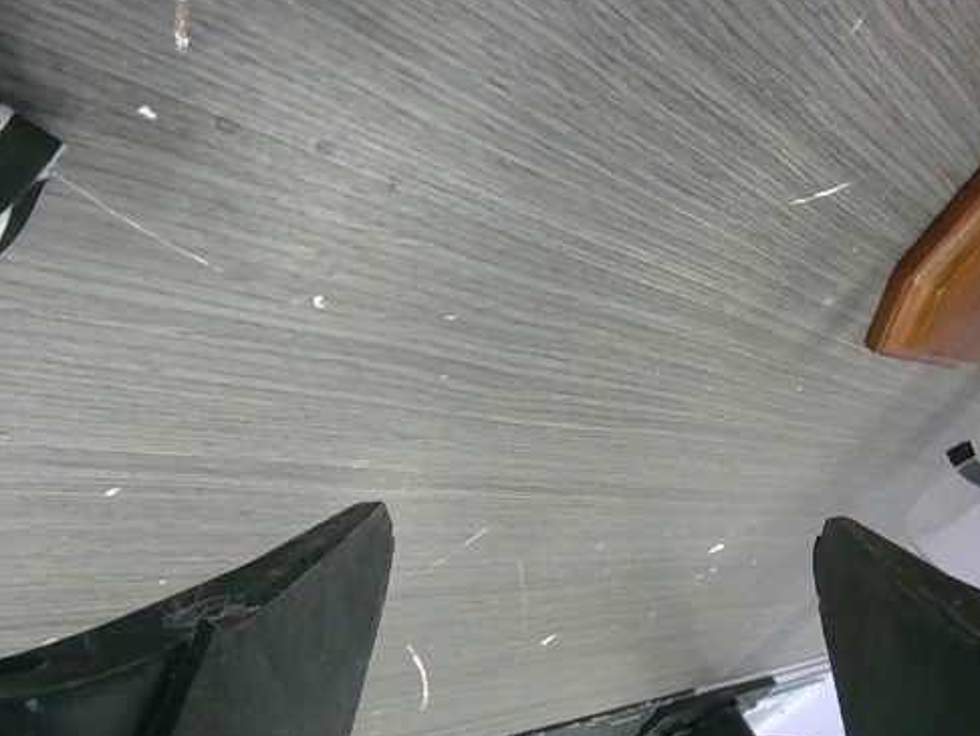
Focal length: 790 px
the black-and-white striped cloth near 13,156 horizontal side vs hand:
left
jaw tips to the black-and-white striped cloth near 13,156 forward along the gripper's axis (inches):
1.2
